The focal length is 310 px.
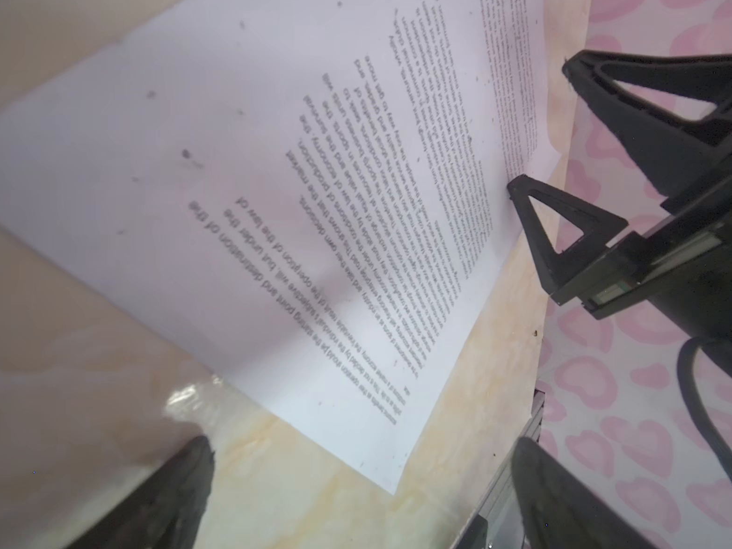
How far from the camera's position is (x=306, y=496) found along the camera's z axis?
13.2 cm

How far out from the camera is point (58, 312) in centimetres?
6.5

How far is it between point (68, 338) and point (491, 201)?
0.733ft

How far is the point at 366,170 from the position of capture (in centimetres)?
12.6

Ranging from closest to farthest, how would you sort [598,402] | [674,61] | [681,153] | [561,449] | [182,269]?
[182,269], [681,153], [674,61], [598,402], [561,449]

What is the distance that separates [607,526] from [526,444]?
0.087 ft

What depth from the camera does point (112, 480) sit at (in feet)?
0.256

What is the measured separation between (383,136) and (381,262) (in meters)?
0.049

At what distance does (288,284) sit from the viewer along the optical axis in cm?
10.8

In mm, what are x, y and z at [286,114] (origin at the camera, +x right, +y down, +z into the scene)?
(-25, -46, 96)

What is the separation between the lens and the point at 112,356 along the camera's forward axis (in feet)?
0.242

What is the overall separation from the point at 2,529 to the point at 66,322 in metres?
0.043

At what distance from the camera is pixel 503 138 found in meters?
0.217

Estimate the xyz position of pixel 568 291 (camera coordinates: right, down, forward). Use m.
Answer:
(0.125, 0.010, 0.198)

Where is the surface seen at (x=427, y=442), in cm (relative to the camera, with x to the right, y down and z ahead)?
(4.0, 10.4, 20.8)

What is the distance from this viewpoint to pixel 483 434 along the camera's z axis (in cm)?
29.2

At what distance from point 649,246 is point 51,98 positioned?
0.223 m

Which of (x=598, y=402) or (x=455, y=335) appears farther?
(x=598, y=402)

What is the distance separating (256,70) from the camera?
8.8 centimetres

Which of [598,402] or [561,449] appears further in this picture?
[561,449]

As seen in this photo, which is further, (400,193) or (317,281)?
(400,193)

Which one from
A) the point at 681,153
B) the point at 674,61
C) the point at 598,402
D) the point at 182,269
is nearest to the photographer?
the point at 182,269

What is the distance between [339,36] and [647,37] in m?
0.412
